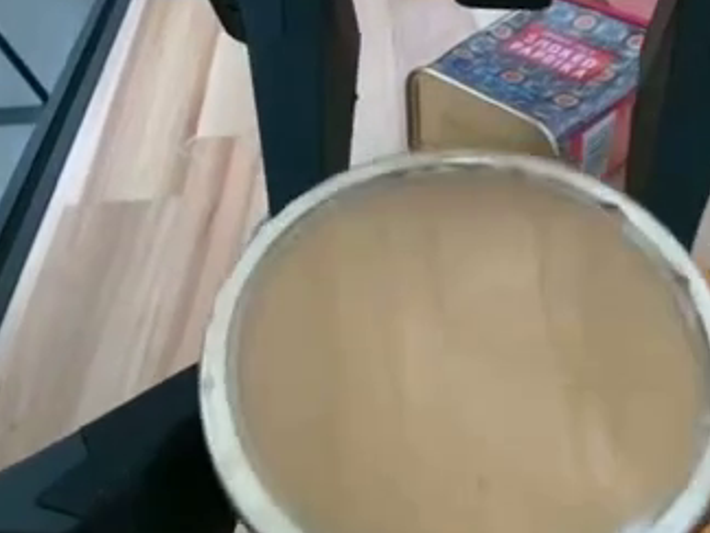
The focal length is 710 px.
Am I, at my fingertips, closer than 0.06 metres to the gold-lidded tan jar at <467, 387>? yes
